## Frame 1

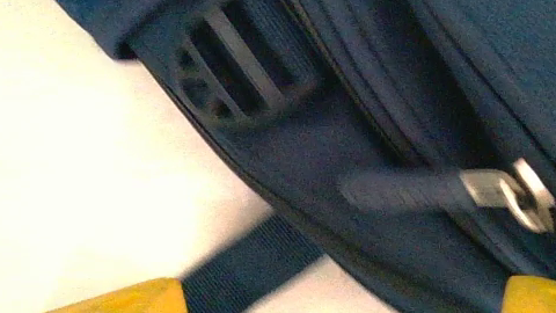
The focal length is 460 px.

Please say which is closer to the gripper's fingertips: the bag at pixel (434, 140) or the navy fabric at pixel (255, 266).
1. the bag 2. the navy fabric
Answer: 1
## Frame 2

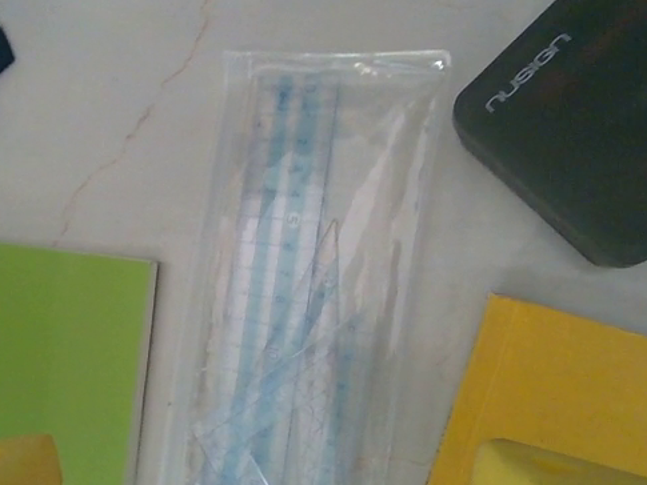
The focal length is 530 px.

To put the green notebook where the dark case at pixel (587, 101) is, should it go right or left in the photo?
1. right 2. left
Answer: 1
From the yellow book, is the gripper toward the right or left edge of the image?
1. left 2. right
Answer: 1
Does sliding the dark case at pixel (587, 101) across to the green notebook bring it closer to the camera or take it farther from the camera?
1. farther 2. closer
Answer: 1
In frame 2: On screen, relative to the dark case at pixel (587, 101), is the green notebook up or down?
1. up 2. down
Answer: 2
